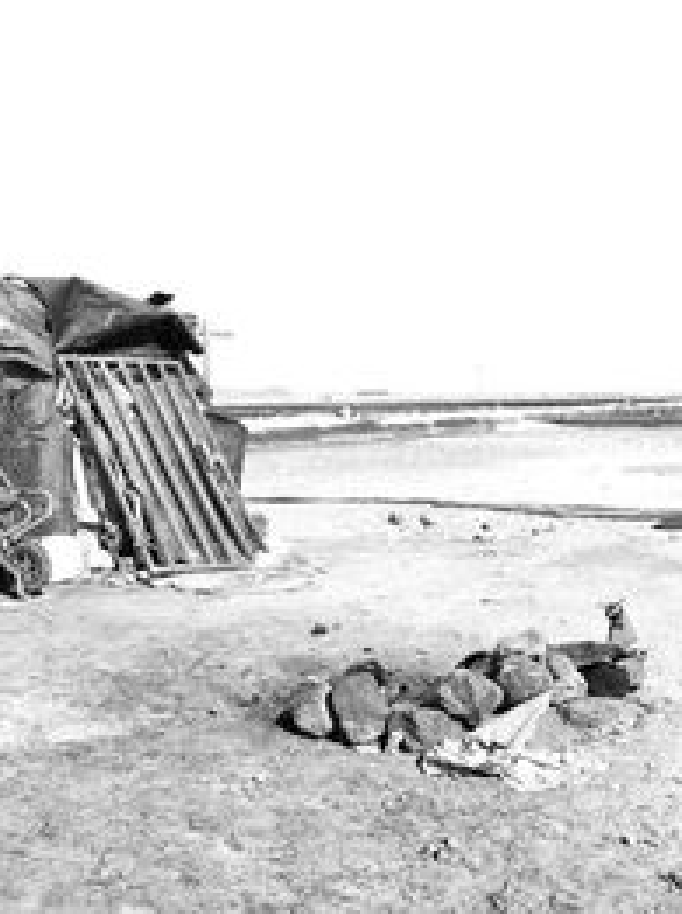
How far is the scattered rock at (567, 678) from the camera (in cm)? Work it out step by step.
Edge pixels: (556, 652), (564, 703)
Actual size: about 30.7 cm
Apparent size = sqrt((564 - 556)^2 + (703 - 652)^2) = 52 px
Focal length: about 1160 px
Distance from the camera = focal length * actual size / apparent size = 1160 * 30.7 / 52 = 684.8 cm
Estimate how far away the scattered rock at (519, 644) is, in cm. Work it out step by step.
Edge pixels: (496, 645), (550, 644)
Actual size: about 33.1 cm
Apparent size = sqrt((550 - 496)^2 + (645 - 644)^2) = 54 px
Distance from the camera = focal length * actual size / apparent size = 1160 * 33.1 / 54 = 711.0 cm
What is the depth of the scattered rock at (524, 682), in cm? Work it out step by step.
Edge pixels: (496, 683), (550, 670)
Actual size: about 31.4 cm
Apparent size = sqrt((550 - 496)^2 + (683 - 670)^2) = 56 px
Distance from the camera = focal length * actual size / apparent size = 1160 * 31.4 / 56 = 650.4 cm
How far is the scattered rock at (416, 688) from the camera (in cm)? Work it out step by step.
Edge pixels: (388, 688), (437, 688)
Actual size: about 28.5 cm
Apparent size = 437 - 388 = 49 px
Distance from the camera = focal length * actual size / apparent size = 1160 * 28.5 / 49 = 674.7 cm
